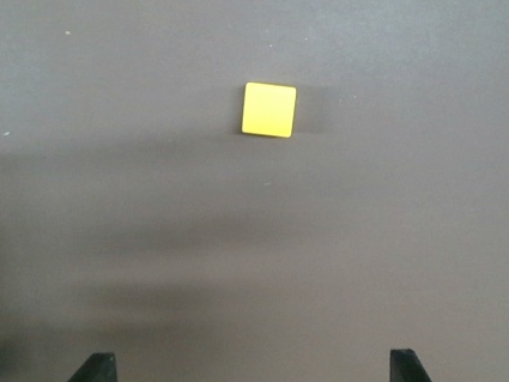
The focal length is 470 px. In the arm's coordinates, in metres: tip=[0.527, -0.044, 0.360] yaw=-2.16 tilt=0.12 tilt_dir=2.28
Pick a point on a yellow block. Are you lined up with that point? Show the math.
Yellow block: at (270, 103)
Going straight down, the gripper lands at: (282, 165)
Gap right in the image ≈ -0.011 m
Gap up in the image ≈ 0.072 m
Image right, in the arm's axes = (cos(yaw), sin(yaw)) = (cos(-2.16), sin(-2.16)) = (-0.556, -0.831)
Image up, in the arm's axes = (-sin(yaw), cos(yaw)) = (0.831, -0.556)
Move = gap right × image right + gap up × image up = -0.011 × (-0.556, -0.831) + 0.072 × (0.831, -0.556) = (0.066, -0.031) m
New position = tip + move = (0.527, -0.044) + (0.066, -0.031) = (0.593, -0.075) m
Distance to move = √(0.066² + (-0.031)²) = 0.073 m
Lined up (within 0.02 m)? 0.073 ≥ 0.02, so no
